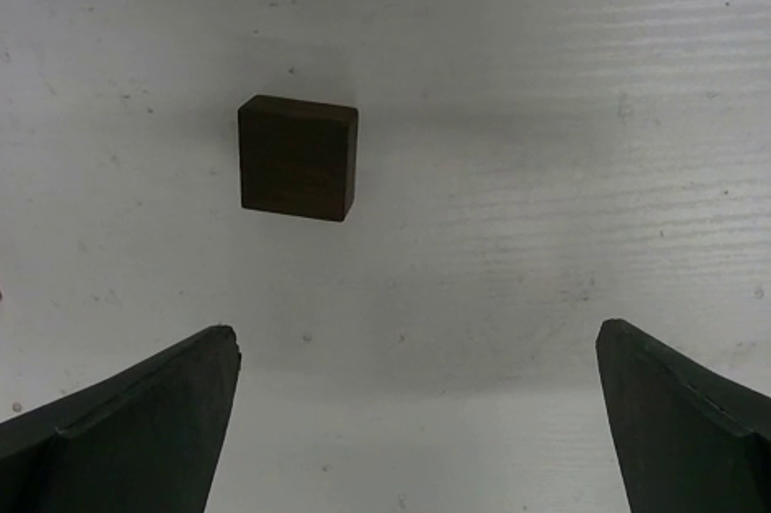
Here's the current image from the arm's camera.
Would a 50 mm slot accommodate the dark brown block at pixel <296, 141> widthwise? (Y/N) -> Y
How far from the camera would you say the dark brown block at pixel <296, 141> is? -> 172 mm
